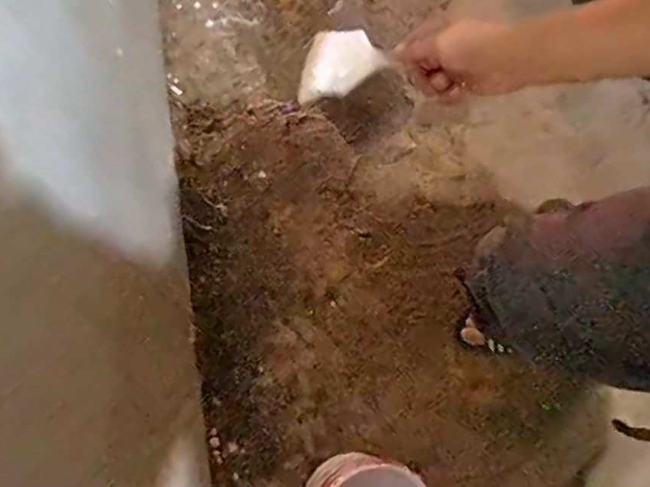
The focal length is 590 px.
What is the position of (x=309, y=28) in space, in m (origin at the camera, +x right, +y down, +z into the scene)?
(-0.037, -0.505, 1.373)

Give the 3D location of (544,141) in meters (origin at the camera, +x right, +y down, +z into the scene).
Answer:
(0.490, -0.228, 1.325)

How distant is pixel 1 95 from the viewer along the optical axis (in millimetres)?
682

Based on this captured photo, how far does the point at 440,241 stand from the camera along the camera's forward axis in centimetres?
127.4

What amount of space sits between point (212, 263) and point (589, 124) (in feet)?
2.867

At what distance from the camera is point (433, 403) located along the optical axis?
1.199 meters

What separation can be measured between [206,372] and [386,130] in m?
0.647

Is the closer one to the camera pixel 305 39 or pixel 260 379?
pixel 260 379

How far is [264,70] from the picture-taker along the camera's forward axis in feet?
4.461

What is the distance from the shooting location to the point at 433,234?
4.174 feet

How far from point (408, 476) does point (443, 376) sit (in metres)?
0.427

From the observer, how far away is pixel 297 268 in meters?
1.238

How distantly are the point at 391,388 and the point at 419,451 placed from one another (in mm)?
133

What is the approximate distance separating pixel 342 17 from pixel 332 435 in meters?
0.953

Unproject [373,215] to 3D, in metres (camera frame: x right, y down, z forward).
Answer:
(0.106, -0.060, 1.278)

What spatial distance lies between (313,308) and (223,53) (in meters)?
0.641

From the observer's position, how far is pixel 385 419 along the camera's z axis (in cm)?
118.6

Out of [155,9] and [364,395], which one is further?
[155,9]

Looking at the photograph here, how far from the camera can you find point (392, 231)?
1274 millimetres

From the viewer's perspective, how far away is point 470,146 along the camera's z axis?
1.321 meters
